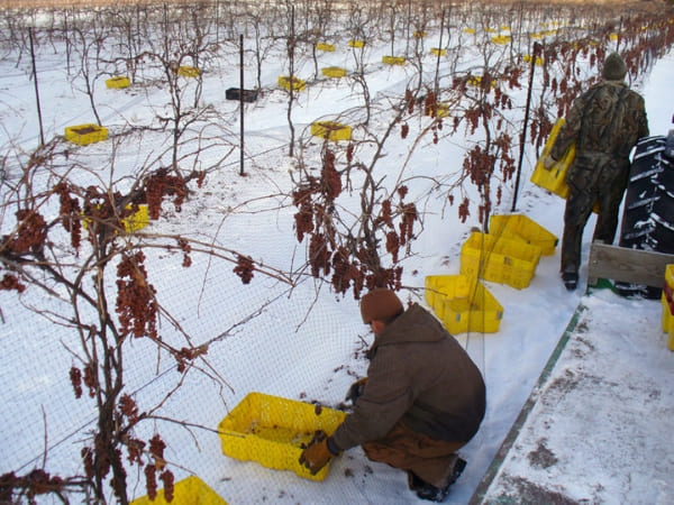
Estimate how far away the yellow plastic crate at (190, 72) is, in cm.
955.5
